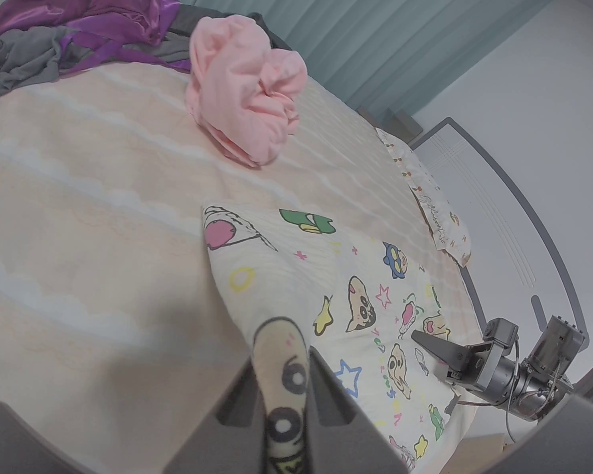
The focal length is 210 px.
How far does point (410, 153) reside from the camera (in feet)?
2.95

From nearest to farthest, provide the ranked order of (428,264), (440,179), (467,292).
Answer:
1. (428,264)
2. (467,292)
3. (440,179)

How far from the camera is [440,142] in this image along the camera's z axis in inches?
43.42

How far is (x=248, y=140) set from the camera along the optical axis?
0.18 m

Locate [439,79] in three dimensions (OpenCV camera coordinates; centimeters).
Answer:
(107.4, -115.7, 112.3)

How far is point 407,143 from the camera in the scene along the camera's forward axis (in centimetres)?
129.8

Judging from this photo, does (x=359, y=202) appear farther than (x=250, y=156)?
Yes

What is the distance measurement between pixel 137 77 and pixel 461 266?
4.015 ft

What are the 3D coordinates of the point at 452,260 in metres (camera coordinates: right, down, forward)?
(0.665, 0.097, 0.758)

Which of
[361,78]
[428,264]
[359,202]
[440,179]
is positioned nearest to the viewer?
[359,202]

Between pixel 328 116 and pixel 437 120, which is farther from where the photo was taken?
pixel 437 120

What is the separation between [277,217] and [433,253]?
0.59 meters

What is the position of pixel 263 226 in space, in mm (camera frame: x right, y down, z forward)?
(-19, -6, 116)

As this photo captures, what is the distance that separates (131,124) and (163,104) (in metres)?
0.06

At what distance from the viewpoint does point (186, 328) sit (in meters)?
0.10

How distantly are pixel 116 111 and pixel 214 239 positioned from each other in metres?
0.18

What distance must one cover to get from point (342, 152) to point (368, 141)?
43.7 centimetres

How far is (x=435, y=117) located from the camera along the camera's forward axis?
1.19m

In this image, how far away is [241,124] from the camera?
0.16 m

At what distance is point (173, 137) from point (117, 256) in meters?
0.13

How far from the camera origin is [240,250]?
0.09 metres

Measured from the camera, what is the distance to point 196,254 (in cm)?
12.6
